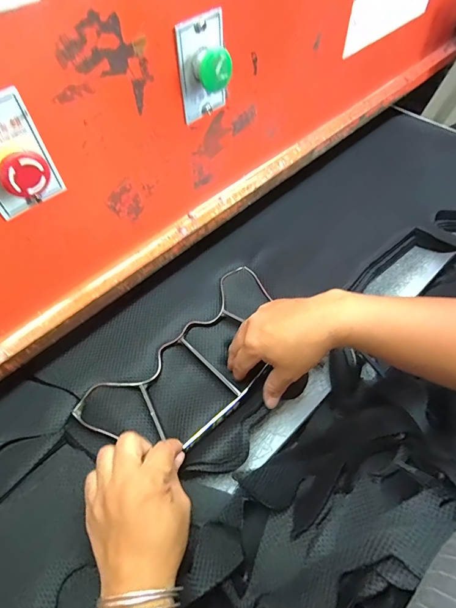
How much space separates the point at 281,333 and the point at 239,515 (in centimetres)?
19.1

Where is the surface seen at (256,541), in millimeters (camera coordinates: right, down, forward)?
(30, 251, 375)

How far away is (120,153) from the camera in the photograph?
356 millimetres

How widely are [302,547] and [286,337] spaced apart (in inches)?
8.19

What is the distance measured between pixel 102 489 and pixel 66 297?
215 millimetres

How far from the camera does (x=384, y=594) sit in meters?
0.28

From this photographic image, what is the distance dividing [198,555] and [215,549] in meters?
0.02

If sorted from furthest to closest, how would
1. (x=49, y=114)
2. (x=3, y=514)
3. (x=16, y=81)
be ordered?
(x=3, y=514), (x=49, y=114), (x=16, y=81)

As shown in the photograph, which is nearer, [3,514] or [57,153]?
[57,153]

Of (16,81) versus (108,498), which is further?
(108,498)

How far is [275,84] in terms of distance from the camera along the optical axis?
0.44 meters

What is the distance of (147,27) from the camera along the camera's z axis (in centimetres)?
29.9

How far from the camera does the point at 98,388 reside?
1.347 feet

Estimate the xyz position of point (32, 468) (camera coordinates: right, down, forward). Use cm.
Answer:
(-20.7, 17.4, 37.6)

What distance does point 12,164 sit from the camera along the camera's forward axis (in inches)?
10.53

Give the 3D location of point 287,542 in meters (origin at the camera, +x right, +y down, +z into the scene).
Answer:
(0.060, 0.242, 0.359)

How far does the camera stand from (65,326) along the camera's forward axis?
1.351 ft

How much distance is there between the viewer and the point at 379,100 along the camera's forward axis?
636 mm

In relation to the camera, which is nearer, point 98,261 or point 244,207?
point 98,261

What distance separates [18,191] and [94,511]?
0.893 ft

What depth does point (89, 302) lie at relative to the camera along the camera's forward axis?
0.42 metres

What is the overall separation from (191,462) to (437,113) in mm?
895

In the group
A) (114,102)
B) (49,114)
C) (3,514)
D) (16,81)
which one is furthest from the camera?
(3,514)
